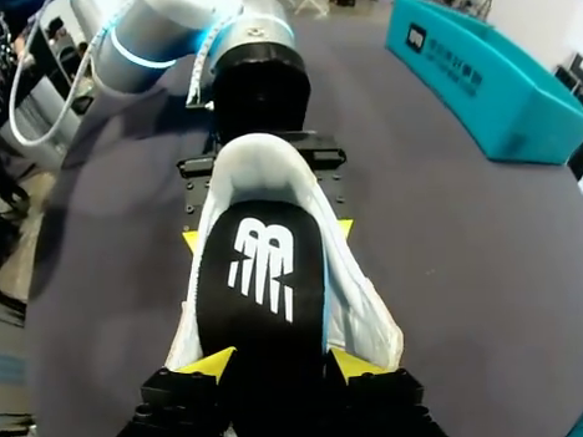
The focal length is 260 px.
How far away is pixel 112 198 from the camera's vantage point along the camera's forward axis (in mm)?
259

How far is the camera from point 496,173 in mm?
278

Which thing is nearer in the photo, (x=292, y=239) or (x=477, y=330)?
(x=292, y=239)

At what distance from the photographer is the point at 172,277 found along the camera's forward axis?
0.210 metres

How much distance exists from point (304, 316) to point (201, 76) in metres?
0.253

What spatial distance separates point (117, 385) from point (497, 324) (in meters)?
0.359

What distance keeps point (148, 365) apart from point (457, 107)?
1.667ft

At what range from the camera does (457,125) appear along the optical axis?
1.071 ft

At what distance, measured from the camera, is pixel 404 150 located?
0.288 meters

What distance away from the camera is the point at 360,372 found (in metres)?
0.085

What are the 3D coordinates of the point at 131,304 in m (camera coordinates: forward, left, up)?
(0.196, 0.145, -0.074)

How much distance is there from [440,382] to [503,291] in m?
0.119

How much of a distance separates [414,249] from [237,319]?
182mm

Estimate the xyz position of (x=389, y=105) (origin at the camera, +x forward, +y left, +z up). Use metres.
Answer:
(0.338, -0.140, 0.168)

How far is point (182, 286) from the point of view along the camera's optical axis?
0.206m

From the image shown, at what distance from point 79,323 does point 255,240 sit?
226 millimetres

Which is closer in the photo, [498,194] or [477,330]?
[477,330]

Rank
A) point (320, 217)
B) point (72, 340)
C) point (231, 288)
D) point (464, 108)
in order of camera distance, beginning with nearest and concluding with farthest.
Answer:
point (231, 288) < point (320, 217) < point (72, 340) < point (464, 108)

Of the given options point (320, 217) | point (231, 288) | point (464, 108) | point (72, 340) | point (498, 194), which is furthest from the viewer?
point (464, 108)

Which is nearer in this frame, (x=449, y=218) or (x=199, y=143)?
(x=449, y=218)

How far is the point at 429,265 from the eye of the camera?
0.213m

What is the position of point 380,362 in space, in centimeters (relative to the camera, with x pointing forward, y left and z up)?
(9.5, -3.9, -6.0)

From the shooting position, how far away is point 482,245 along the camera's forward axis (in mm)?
223
